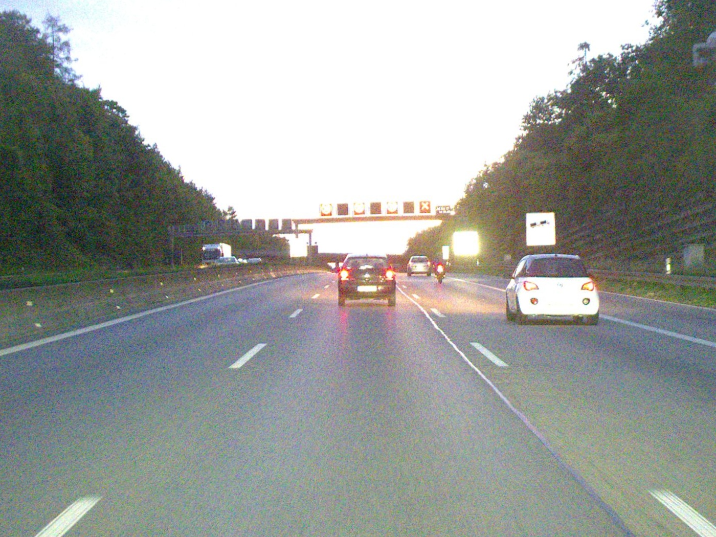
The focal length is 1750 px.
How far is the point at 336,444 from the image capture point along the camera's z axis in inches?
541

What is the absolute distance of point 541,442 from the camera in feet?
45.0

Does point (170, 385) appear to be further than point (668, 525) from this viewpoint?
Yes

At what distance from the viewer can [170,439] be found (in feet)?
46.5

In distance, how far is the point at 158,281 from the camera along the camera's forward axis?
49.0 m

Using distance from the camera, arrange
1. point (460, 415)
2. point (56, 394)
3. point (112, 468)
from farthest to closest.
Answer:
point (56, 394)
point (460, 415)
point (112, 468)

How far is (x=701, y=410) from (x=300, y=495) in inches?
260

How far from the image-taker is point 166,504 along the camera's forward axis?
34.5ft

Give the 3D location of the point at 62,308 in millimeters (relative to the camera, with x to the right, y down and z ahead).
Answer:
(-5681, 767, 33749)

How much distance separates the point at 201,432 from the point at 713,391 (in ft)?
21.6

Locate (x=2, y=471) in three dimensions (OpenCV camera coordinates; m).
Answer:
(-2.44, 1.38, 12.05)

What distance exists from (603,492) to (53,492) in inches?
137

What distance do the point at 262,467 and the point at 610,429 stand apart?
382 centimetres

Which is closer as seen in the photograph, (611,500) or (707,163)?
(611,500)

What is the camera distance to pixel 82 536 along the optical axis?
9.45 metres

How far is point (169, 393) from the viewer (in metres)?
18.6

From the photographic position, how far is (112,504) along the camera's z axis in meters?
10.6

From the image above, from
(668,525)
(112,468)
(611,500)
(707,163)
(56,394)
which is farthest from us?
(707,163)

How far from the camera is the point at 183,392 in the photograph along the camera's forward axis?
18.6 meters

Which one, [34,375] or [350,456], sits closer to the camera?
[350,456]

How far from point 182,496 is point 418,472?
6.07ft

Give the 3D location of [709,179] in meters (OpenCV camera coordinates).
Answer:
(15.51, -3.88, 77.07)

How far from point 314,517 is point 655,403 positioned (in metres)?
7.94
